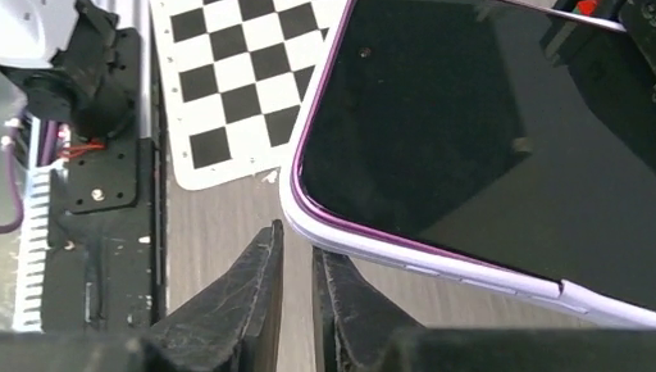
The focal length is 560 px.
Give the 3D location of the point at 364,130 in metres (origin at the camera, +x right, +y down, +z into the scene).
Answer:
(0.008, -0.013, 0.132)

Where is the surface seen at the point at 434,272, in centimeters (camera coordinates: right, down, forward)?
(2.3, 1.9, 12.3)

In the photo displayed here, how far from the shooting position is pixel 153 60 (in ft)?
1.863

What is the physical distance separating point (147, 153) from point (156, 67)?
104 millimetres

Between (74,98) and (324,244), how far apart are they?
385 millimetres

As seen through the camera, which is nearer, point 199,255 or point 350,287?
point 350,287

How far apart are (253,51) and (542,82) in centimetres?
44.8

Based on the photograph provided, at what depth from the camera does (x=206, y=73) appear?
552 millimetres

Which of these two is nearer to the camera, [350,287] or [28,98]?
[350,287]

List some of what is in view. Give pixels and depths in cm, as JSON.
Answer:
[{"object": "slim black-screen phone", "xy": [477, 154], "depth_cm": 13.1}]

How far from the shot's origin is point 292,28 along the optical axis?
557 mm

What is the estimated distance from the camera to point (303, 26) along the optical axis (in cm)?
55.7

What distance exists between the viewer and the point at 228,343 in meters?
0.076

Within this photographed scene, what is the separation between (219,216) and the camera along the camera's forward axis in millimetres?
497

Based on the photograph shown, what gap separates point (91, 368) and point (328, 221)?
91mm

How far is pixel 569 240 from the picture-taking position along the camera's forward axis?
0.124 metres

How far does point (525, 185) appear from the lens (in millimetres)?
129

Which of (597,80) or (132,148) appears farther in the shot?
(132,148)
